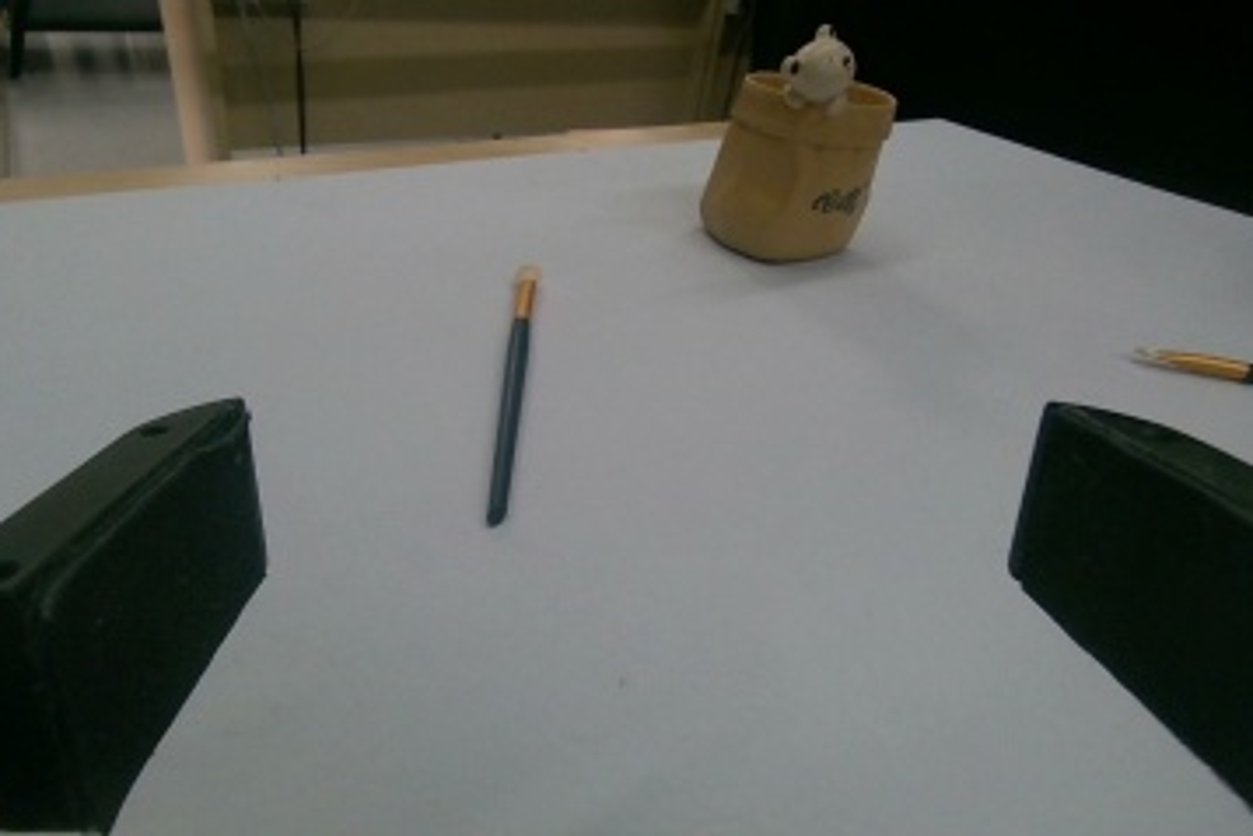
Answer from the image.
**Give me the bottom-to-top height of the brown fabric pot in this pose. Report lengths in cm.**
approx. 7.5 cm

